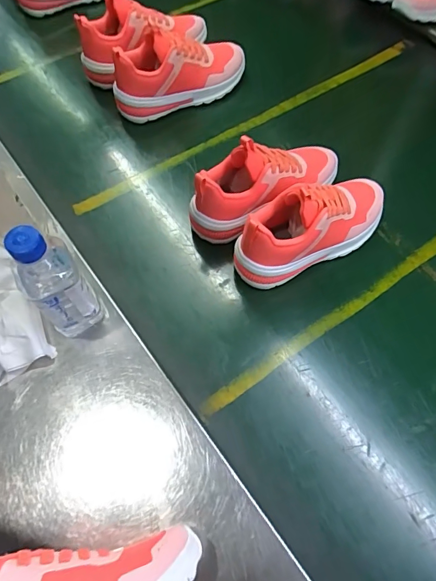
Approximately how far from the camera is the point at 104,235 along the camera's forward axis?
61.2 centimetres

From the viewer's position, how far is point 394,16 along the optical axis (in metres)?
0.793

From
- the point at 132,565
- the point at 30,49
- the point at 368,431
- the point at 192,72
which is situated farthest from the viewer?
the point at 30,49

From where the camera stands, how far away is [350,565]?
40.7cm

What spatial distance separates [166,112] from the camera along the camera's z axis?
0.700 m

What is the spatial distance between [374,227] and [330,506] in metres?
0.366

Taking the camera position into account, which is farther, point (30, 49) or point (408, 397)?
point (30, 49)

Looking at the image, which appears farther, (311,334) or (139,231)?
(139,231)

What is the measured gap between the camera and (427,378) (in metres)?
0.494

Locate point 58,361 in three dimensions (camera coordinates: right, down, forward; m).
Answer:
(-0.188, 0.084, 0.485)

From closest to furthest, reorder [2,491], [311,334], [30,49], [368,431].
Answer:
[2,491]
[368,431]
[311,334]
[30,49]

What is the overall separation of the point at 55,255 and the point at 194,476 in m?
0.278

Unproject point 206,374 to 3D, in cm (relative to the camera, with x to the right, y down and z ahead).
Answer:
(-1.4, 10.4, 50.3)

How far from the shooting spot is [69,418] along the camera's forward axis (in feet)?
1.486

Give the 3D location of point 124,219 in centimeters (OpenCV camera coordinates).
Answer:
(-13.9, -10.5, 61.3)

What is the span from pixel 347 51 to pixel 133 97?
0.498m

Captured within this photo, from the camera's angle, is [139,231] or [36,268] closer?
[36,268]

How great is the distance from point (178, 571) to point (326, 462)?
202mm

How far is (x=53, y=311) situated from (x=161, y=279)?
0.161 m

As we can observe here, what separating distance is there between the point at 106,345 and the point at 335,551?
0.334 metres

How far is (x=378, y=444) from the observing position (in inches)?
18.11

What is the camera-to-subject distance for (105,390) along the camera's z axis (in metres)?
0.466

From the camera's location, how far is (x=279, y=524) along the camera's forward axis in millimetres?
424
